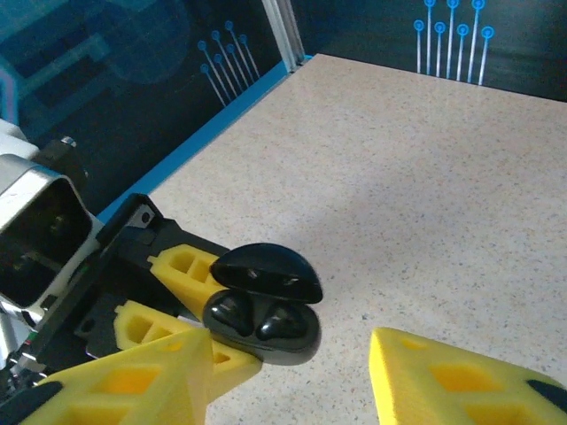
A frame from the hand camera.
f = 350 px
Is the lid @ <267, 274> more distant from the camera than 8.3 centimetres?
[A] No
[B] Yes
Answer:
[B] Yes
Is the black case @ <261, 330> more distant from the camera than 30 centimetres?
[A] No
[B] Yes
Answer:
[A] No
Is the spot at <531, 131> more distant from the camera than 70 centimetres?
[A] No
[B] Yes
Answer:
[A] No
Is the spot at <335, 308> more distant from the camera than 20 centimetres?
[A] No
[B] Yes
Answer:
[B] Yes
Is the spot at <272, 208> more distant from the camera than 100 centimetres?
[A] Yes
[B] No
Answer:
[B] No
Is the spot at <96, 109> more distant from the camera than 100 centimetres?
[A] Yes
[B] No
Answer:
[B] No
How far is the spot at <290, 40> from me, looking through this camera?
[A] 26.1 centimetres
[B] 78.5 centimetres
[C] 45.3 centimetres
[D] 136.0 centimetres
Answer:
[B] 78.5 centimetres
